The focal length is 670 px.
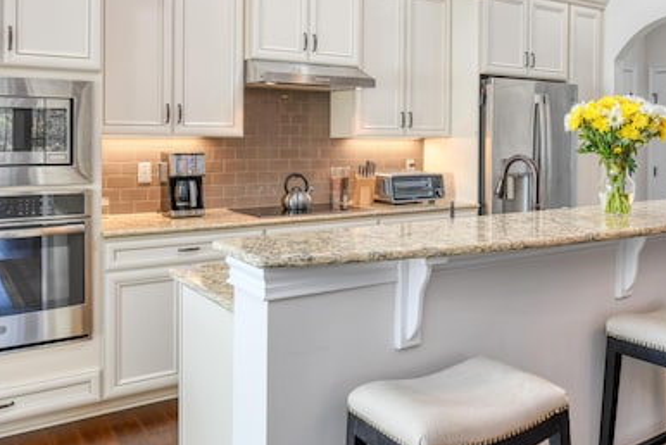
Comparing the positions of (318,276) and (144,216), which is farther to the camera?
(144,216)

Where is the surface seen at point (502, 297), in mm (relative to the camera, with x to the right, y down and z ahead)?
(517, 227, 2032)

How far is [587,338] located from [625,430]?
0.43m

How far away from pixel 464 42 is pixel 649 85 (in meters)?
2.40

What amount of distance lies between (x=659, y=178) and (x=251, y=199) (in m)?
3.83

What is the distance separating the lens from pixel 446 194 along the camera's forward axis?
482 centimetres

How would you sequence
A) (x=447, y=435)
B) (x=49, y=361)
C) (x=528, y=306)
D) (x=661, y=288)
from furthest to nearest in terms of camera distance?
1. (x=49, y=361)
2. (x=661, y=288)
3. (x=528, y=306)
4. (x=447, y=435)

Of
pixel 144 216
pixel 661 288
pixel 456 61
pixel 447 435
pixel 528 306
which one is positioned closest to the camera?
pixel 447 435

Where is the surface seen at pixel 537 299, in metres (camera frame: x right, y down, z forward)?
(0.65, 0.24, 2.11)

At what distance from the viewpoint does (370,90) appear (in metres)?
4.38

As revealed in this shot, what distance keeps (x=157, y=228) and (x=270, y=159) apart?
1152 millimetres

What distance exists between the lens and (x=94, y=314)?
337 centimetres

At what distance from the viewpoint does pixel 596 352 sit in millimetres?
2283

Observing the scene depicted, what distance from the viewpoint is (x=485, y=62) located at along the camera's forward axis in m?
4.54

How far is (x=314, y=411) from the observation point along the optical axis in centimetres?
173

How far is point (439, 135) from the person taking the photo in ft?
15.5

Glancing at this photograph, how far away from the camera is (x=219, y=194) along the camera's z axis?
4.24 m

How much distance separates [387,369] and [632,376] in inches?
44.5

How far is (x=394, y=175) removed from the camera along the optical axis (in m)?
4.45

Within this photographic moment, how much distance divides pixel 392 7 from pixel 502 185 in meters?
1.41

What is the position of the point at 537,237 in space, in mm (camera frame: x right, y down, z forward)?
(578, 41, 1868)

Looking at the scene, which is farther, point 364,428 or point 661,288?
point 661,288

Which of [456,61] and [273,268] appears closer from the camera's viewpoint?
[273,268]
